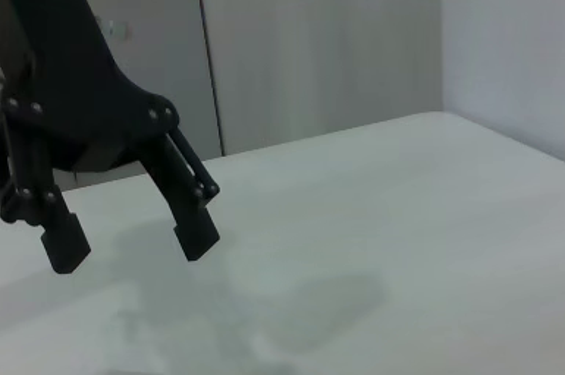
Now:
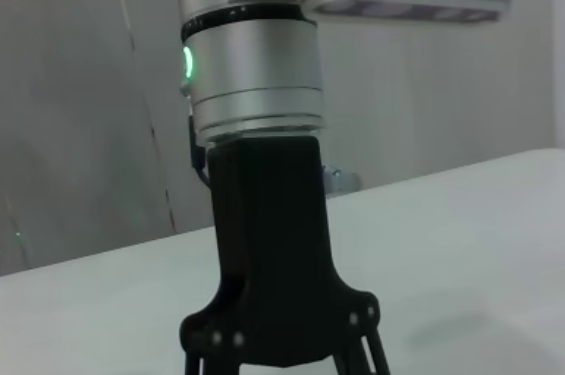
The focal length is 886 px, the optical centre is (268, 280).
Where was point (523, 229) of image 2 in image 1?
[407, 191]
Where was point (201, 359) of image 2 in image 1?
moved
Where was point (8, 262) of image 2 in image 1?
out of view
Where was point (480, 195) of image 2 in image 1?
[369, 157]
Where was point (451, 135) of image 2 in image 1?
[351, 95]
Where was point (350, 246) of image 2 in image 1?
[239, 206]
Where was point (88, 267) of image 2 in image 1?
out of view
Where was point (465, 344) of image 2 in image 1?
[343, 304]
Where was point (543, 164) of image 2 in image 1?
[431, 127]
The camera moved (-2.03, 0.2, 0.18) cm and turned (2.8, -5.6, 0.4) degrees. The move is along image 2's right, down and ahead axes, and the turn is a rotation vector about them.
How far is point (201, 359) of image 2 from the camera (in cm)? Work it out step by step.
Match in image 1: it moved, so can't triangulate
Estimated depth ≈ 35.2 cm
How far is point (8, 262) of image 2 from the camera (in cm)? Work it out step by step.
Match in image 1: out of view, so can't triangulate
Estimated depth ≈ 209.4 cm
